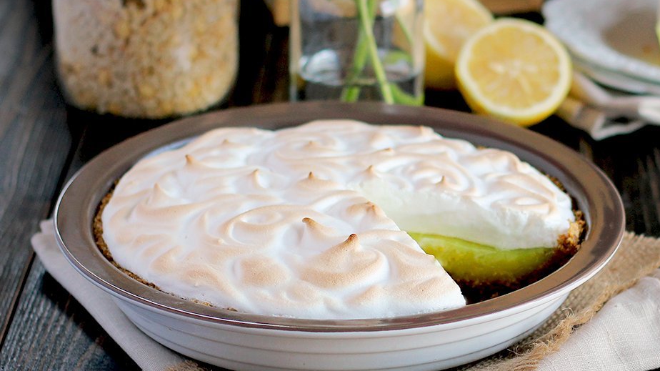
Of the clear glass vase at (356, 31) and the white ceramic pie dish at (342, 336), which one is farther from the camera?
clear glass vase
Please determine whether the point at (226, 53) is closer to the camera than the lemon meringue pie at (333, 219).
No.
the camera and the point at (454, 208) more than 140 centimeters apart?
No.
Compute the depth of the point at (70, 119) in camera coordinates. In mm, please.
956
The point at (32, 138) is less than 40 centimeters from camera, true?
No.
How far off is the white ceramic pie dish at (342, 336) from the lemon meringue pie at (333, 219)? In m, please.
0.076
